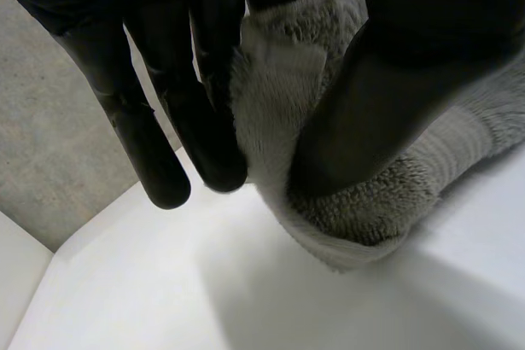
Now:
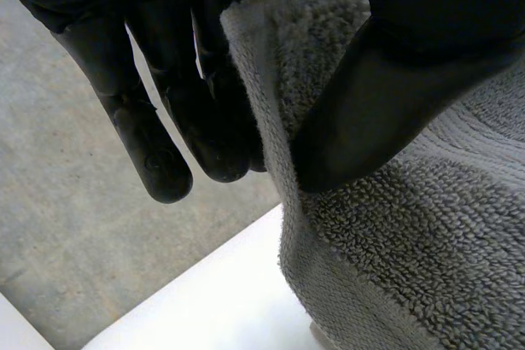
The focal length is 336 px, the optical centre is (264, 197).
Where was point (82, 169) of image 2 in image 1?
[37, 92]
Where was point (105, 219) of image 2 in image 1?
[66, 136]
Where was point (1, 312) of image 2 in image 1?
out of view
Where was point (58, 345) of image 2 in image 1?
[44, 242]
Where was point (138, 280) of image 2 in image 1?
[103, 187]
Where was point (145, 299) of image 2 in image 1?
[112, 202]
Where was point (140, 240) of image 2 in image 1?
[100, 153]
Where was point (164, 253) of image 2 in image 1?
[123, 164]
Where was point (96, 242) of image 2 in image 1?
[61, 156]
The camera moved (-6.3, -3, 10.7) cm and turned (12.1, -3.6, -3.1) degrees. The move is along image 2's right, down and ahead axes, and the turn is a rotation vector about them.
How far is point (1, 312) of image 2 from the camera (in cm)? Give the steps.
Match in image 1: out of view, so can't triangulate
Depth ≈ 41.6 cm
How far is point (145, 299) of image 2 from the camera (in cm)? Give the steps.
Match in image 1: (112, 202)
Lens distortion: small
Without the rotation = (112, 202) rotated by (-12.1, 3.6, 3.1) degrees = (132, 265)
Parallax in y = 265 − 299 = -34 px
Pixels from centre = 265 − 197 = 68 px
Depth = (focal length × move down − pixels from centre × move ahead) / parallax = (336 × (-3) − 68 × 10.7) / (-34) = (-1008 − 727.6) / (-34) = -1735.6 / (-34) = 51.0 cm
